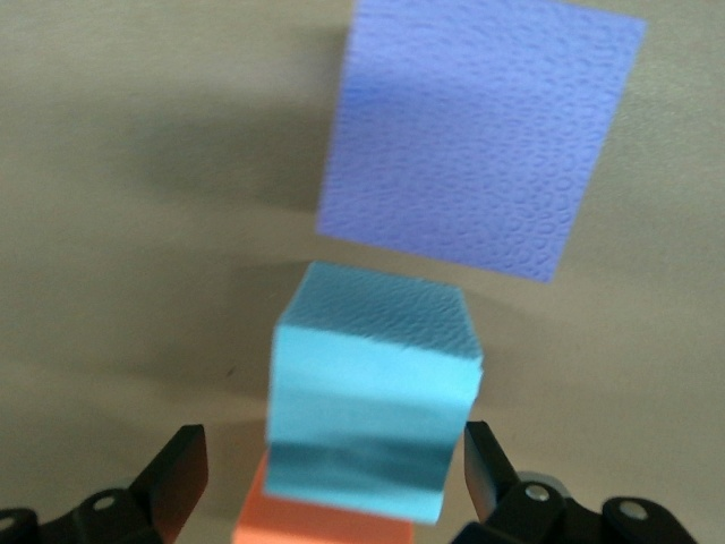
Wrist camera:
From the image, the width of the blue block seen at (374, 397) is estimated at 0.057 meters.
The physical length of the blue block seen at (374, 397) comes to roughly 0.081 meters.
